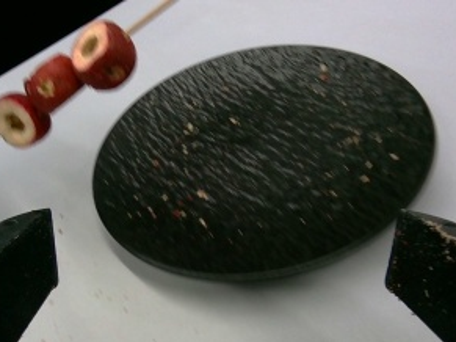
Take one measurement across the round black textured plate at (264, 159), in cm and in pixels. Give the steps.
True span ~ 20.0 cm
Edges: (92, 185), (434, 139)
Span in pixels = sqrt((434 - 92)**2 + (185 - 139)**2) = 345 px
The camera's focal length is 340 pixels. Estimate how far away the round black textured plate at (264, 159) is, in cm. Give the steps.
Depth = focal length * true span / span in pixels = 340 * 20.0 / 345 = 19.7 cm
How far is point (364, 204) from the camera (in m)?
0.168
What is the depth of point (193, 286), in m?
0.185
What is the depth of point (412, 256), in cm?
7.9
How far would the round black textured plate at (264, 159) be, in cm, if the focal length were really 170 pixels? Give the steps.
Depth = focal length * true span / span in pixels = 170 * 20.0 / 345 = 9.9 cm
